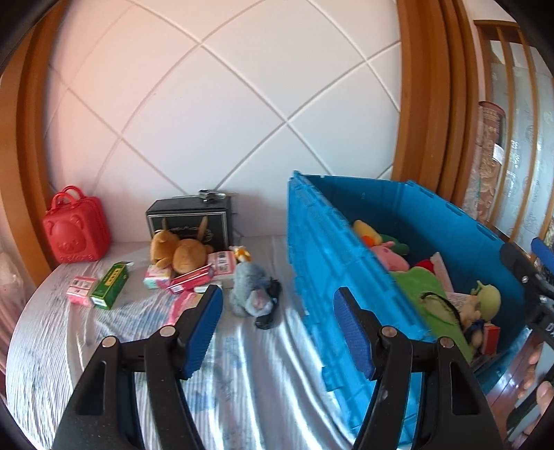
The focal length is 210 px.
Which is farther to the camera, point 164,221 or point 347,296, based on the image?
point 164,221

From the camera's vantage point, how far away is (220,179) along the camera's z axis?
695mm

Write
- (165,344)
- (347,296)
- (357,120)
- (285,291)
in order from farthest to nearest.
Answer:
(357,120) → (285,291) → (347,296) → (165,344)

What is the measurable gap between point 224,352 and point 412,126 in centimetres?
89.1

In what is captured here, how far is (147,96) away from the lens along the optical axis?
20.02 inches

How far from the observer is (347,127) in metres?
0.680

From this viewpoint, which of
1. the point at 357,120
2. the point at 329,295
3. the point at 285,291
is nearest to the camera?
the point at 329,295

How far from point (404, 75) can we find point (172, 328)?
903 millimetres

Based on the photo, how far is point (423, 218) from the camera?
0.505 m

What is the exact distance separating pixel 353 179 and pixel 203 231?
46.1 centimetres

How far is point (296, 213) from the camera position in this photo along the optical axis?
17.98 inches

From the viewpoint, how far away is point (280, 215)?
31.27 inches

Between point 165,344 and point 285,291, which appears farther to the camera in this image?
point 285,291

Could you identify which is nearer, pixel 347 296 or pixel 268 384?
pixel 347 296

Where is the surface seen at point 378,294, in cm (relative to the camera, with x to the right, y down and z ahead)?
(9.3, 6.2, 17.1)

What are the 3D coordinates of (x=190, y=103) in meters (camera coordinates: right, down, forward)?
(-0.272, -0.390, 0.558)

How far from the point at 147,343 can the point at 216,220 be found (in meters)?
0.572

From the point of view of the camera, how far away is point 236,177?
0.703 metres

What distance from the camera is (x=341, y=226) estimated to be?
268mm

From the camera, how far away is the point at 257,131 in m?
0.645

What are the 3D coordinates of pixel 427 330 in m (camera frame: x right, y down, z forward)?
(0.114, 0.077, 0.115)

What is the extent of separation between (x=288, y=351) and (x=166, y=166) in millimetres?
660

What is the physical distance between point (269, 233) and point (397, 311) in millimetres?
687
